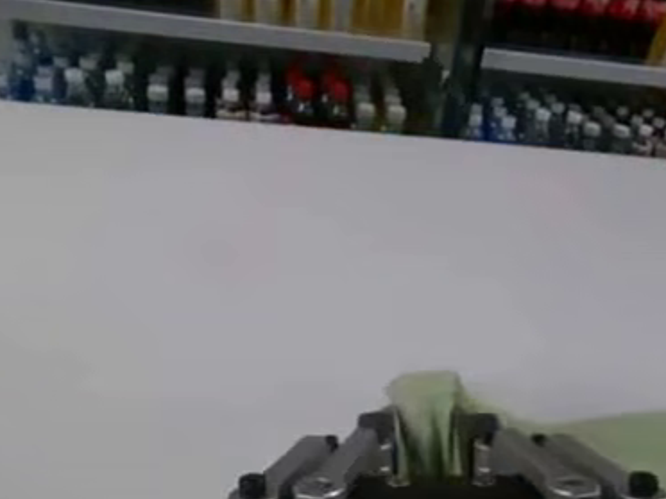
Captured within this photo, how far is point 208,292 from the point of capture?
0.36 m

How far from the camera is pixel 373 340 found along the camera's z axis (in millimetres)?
337

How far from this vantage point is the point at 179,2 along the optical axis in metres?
1.19

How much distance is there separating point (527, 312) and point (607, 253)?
123 mm

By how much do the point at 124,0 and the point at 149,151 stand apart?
2.634 ft

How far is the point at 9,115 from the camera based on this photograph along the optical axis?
528 mm

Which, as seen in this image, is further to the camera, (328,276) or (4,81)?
(4,81)

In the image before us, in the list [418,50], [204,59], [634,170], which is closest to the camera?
[634,170]

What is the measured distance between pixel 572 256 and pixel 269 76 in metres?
1.09

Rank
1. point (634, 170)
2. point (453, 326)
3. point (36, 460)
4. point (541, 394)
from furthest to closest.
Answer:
1. point (634, 170)
2. point (453, 326)
3. point (541, 394)
4. point (36, 460)

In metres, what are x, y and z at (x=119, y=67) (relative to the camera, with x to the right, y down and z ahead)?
(-0.436, -0.374, 1.284)

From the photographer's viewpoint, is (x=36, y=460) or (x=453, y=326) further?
(x=453, y=326)

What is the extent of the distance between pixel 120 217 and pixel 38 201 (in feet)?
0.19

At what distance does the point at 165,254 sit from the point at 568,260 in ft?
0.94

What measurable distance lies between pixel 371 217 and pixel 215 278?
0.449 ft

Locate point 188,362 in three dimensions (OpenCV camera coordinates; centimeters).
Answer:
(-7.3, 5.8, 31.1)

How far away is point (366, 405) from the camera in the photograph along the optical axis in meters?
0.30

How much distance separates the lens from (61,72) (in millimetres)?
1280

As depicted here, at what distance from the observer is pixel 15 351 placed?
1.006ft

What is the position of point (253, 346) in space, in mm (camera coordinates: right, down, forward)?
(-42, 53, 324)

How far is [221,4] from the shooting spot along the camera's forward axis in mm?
1189

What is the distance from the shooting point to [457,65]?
3.823 feet

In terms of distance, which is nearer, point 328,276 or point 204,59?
point 328,276
